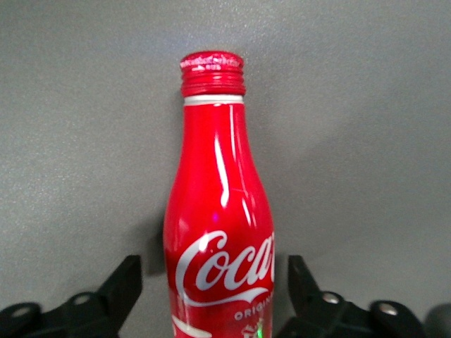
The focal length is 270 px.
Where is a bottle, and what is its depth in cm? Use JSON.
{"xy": [218, 232], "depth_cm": 10.1}
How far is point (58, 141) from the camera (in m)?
0.14
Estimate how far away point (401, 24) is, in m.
0.15
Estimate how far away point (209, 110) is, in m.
0.11
